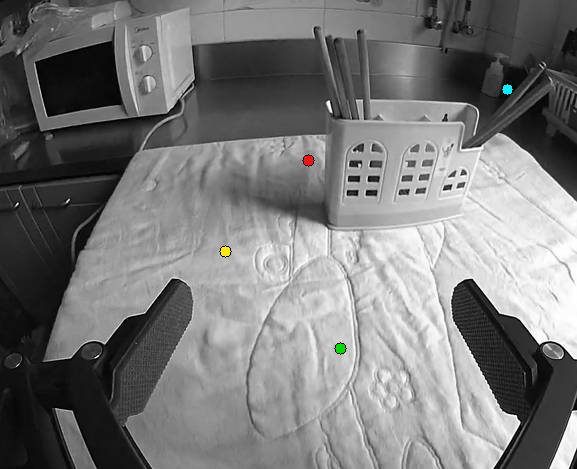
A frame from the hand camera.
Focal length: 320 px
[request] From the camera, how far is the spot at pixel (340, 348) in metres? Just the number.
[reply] 0.277
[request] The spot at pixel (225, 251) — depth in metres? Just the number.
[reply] 0.369
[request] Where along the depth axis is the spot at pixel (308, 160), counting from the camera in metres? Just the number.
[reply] 0.517
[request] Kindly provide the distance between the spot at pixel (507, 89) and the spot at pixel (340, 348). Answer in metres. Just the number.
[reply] 1.105
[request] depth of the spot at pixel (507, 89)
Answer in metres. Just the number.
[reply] 0.863
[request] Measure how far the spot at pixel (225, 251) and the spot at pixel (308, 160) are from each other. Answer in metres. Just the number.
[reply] 0.229
